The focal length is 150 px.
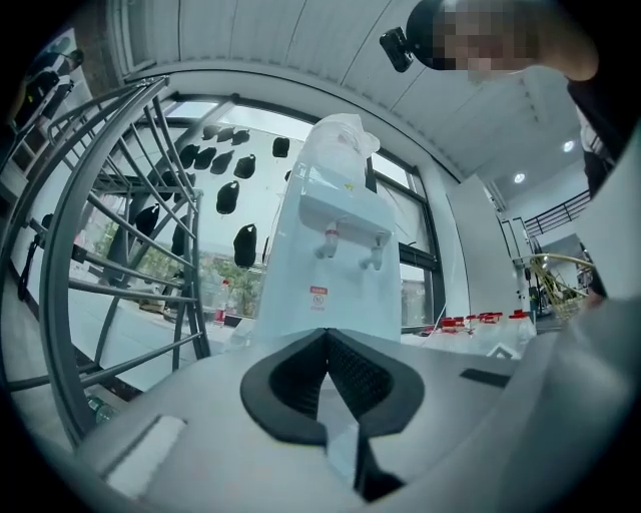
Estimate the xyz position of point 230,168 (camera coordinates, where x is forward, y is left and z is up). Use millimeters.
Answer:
(912, 663, 627)

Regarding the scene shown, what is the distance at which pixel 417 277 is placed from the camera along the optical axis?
1.35m

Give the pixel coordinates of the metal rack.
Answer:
[100, 251]

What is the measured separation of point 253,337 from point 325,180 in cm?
30.8

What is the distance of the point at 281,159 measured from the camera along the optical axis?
1.09 m

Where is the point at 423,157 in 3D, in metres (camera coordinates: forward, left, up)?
(1.678, -1.415, 1.371)

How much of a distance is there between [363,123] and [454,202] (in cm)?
137.7

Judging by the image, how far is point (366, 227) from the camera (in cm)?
33.5

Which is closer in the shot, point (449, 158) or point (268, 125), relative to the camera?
point (268, 125)

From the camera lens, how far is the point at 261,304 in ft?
0.65

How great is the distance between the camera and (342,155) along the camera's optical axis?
16.71 inches

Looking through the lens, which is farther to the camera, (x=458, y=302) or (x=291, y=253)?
(x=458, y=302)

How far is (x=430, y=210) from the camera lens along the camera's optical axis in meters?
1.55

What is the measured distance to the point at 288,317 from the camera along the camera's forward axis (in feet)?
0.74

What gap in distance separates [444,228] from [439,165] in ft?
3.96

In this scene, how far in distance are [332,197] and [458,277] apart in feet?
4.99

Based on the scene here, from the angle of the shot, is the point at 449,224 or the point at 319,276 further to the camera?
the point at 449,224

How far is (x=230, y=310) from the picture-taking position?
69.9 centimetres
